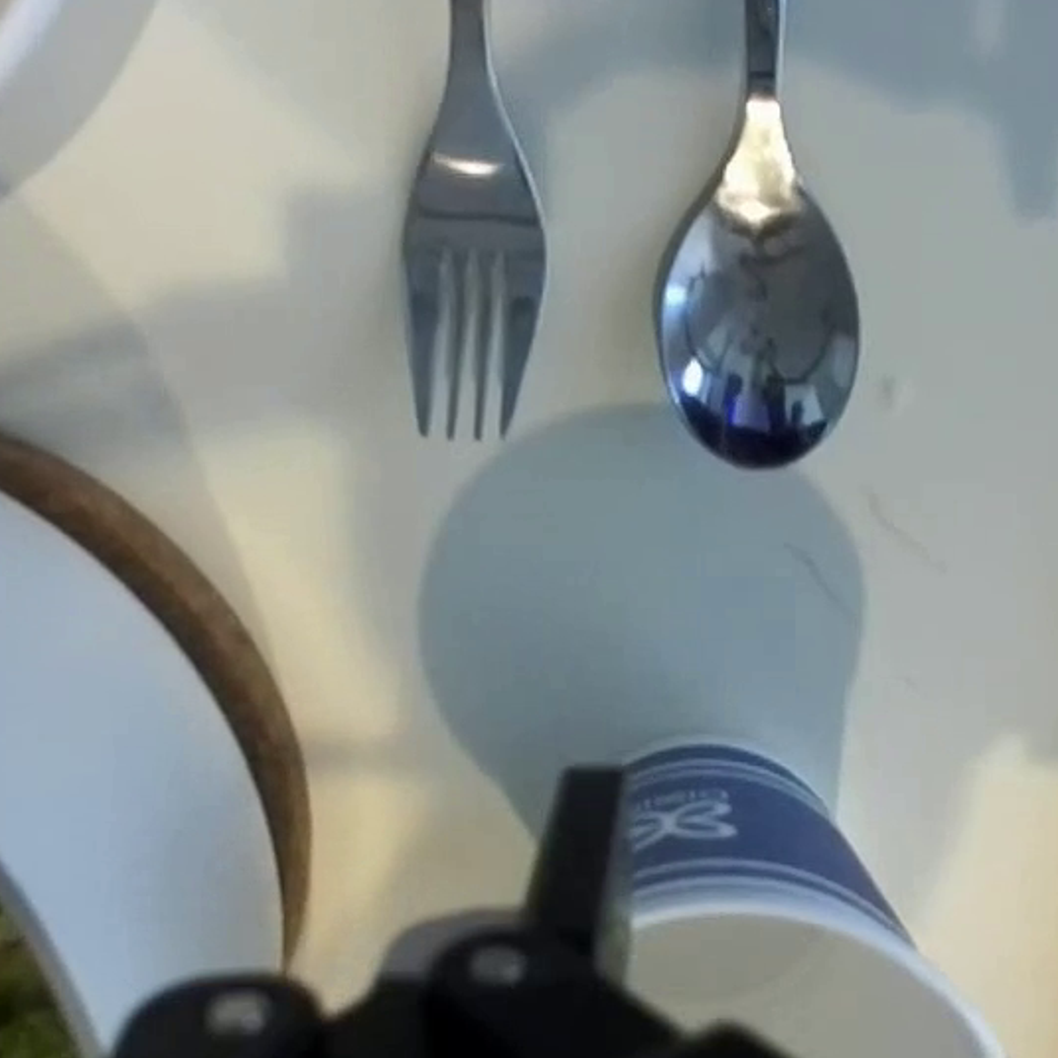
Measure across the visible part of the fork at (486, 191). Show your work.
Physical size ≈ 2.3 cm
Edges: (411, 191), (533, 191)
Size in the image = 533 - 411 = 122 px
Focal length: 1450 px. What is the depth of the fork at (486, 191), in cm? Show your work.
Depth = focal length * physical size / size in the image = 1450 * 2.3 / 122 = 27.3 cm
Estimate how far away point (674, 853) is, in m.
0.229
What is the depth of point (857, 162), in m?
0.283
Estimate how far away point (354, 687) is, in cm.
30.7
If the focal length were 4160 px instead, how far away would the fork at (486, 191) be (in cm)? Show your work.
Depth = focal length * physical size / size in the image = 4160 * 2.3 / 122 = 78.4 cm
